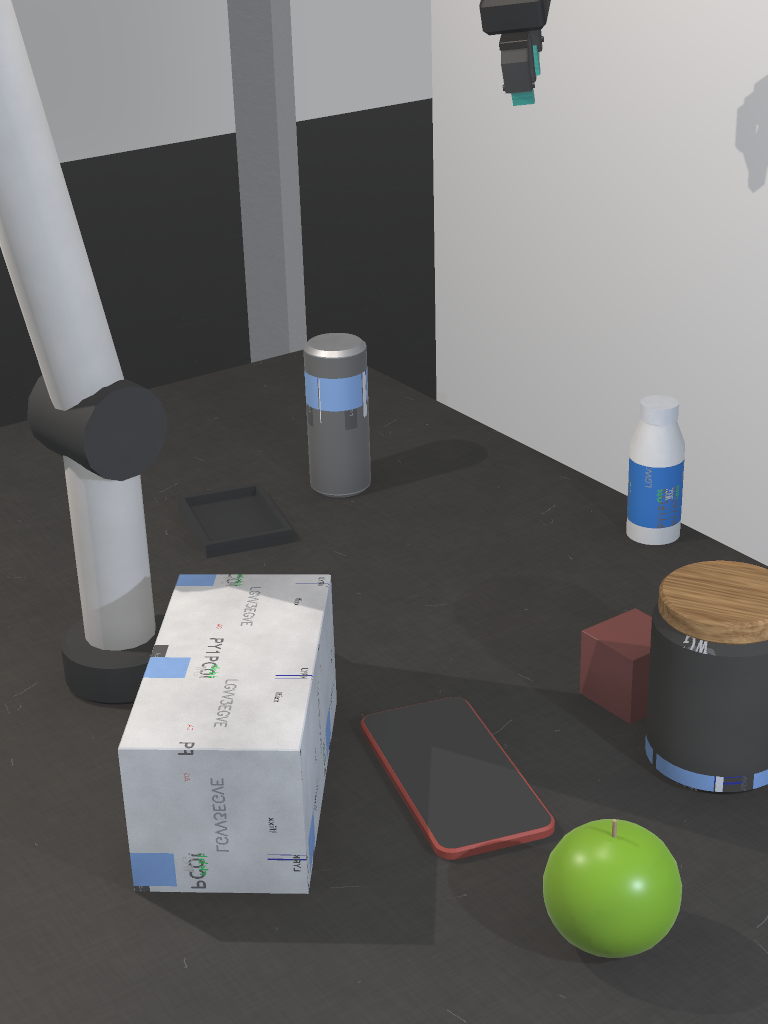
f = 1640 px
Question: is the can seen at [337, 414] further away than 2 ft from cam
Write 1 for yes and 0 for no.
Answer: 1

Question: From where the camera stands, is the phone seen at [456, 778] or the bottle seen at [656, 473] closer? Tell me briefly.
Answer: The phone is nearer the lens.

Question: Find the real distance, not the image one, between the box seen at [232, 737] and the bottle seen at [656, 473]. Tell me briefly.
Answer: It's about 1.7 ft.

Question: Find out if the spot at pixel [50, 503] is farther than 6.3 ft from the camera
Write 1 for yes and 0 for no.
Answer: 0

Question: what is distance of the box seen at [232, 737] to the camera
Tell me briefly.
Answer: 3.0 ft.

Question: How far from the camera would you say the spot at pixel [138, 880] is? Tell me briefly.
Answer: It's roughly 3.1 ft from the lens.

Question: Between the spot at pixel [717, 77] and the can seen at [337, 414], how far is it? Tell me briefly.
Answer: Roughly 1.4 ft.

Question: Need depth of the spot at pixel [134, 287] from the camera. Tell me briefly.
Answer: Roughly 14.5 ft.

